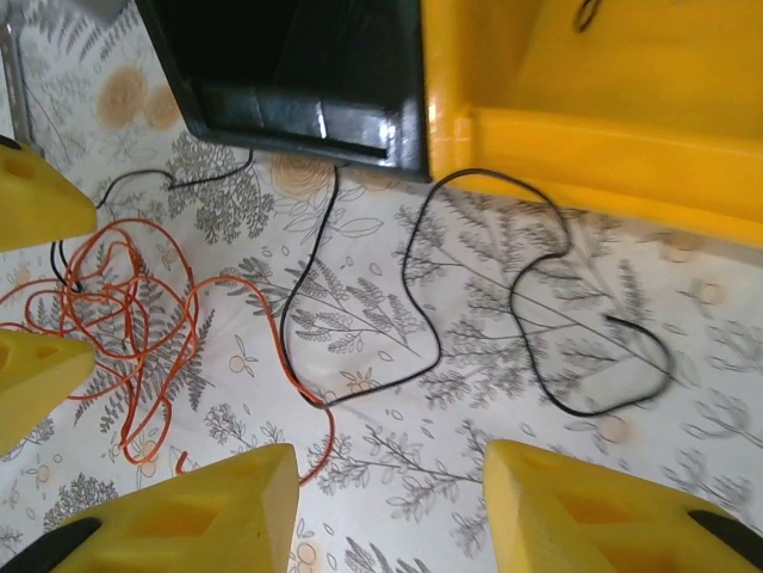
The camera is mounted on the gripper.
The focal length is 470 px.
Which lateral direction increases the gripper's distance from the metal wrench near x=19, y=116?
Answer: Right
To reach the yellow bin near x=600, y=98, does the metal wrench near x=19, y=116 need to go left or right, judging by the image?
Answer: Right
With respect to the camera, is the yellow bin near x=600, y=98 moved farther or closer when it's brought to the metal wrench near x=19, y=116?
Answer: Farther
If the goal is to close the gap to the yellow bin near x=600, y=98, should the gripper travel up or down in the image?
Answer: Up
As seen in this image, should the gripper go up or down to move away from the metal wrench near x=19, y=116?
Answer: Down
